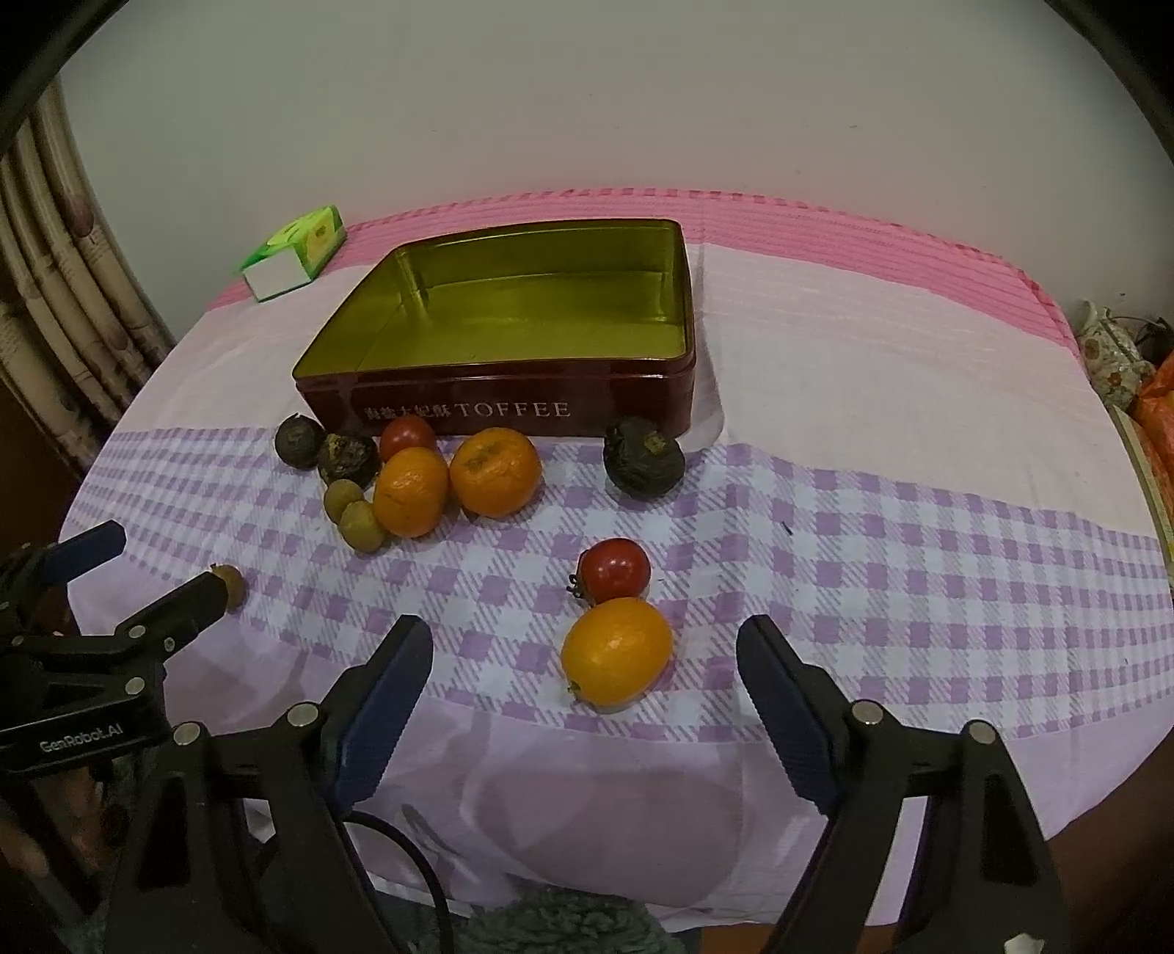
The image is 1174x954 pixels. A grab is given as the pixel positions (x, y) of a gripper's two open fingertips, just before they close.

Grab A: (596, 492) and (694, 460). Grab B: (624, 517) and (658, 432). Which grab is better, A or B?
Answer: A

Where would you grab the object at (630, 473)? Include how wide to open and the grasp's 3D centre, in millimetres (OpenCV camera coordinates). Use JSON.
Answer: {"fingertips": [[583, 471], [706, 473]], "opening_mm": 59, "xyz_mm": [29, -13, 214]}

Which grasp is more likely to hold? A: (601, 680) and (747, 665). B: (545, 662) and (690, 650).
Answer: B

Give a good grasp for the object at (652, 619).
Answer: [[541, 669], [695, 645]]

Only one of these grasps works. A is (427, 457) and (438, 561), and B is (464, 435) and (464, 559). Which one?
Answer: A

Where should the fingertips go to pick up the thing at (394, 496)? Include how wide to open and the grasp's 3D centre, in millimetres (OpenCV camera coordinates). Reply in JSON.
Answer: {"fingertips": [[449, 454], [467, 545]], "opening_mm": 58, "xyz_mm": [-61, -1, 215]}

